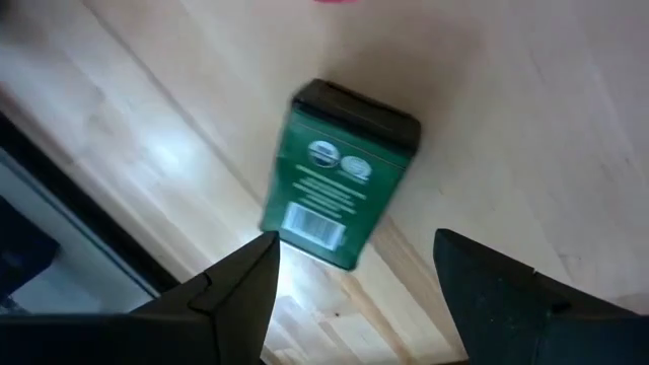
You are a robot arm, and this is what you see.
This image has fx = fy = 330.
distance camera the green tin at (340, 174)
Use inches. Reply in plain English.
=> From the lens, the green tin at (340, 174) is about 5.8in away.
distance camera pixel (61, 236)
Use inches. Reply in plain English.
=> From the lens, pixel (61, 236) is about 10.7in away.
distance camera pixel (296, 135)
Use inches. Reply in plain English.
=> From the lens, pixel (296, 135) is about 5.6in away.
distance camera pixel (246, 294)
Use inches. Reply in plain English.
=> From the lens, pixel (246, 294) is about 2.9in away.
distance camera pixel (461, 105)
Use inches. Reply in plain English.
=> From the lens, pixel (461, 105) is about 5.7in away.
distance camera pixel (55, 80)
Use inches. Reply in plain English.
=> From the lens, pixel (55, 80) is about 8.2in away.
